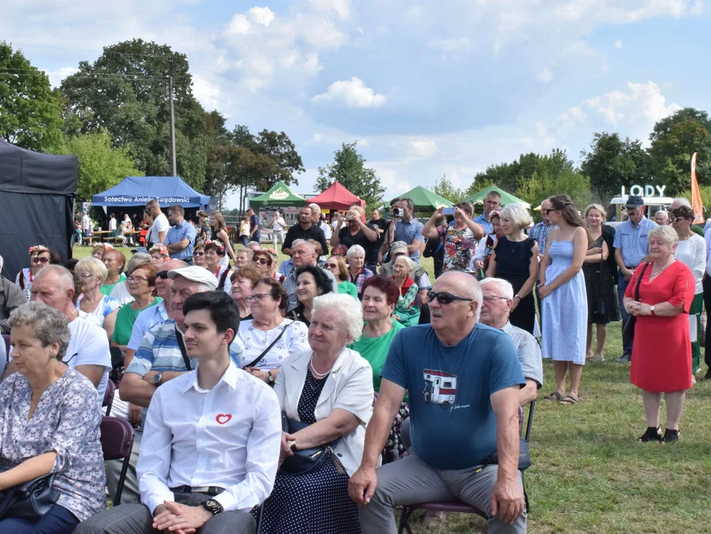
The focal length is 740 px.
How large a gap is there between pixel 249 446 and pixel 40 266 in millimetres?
5066

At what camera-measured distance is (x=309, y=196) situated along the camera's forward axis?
50960mm

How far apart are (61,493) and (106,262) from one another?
4725 millimetres

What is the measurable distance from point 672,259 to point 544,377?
274 centimetres

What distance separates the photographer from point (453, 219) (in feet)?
29.1

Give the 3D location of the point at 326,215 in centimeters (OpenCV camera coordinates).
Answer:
(-150, -264, 3808)

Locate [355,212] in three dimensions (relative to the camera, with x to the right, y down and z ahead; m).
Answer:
(0.00, -0.73, 9.92)

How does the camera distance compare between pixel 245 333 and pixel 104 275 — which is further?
pixel 104 275

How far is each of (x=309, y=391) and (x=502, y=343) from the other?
1.08 meters

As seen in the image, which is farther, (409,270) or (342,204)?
(342,204)

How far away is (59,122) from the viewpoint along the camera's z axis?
49127 mm

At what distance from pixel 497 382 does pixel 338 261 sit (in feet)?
14.0

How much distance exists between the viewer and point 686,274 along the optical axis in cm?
558

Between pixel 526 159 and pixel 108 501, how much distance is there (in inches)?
3102

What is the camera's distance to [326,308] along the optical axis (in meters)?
3.95

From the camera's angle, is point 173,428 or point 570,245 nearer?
point 173,428

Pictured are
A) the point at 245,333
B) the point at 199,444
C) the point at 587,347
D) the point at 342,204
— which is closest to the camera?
the point at 199,444

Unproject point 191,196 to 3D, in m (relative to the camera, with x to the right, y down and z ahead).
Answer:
(-6.92, -2.95, 31.29)

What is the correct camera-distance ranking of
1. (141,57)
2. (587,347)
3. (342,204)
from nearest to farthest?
(587,347) < (342,204) < (141,57)

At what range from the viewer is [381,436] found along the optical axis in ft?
11.3

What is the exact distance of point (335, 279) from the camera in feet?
21.9

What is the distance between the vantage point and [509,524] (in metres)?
3.27

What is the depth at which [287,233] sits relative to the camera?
1010 centimetres
